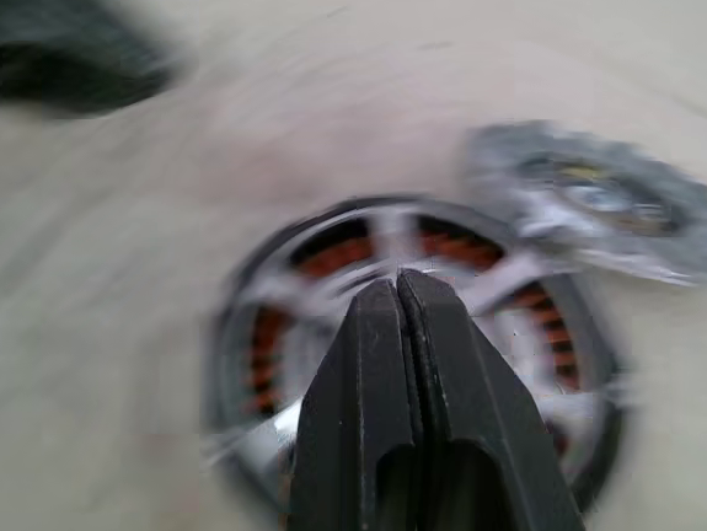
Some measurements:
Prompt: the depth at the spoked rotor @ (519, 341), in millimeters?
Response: 111 millimeters.

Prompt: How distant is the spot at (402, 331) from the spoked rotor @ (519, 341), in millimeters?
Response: 49 millimeters.

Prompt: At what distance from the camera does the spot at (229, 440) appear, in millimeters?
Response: 96 millimeters.

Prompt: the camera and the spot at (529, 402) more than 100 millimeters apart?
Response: No.

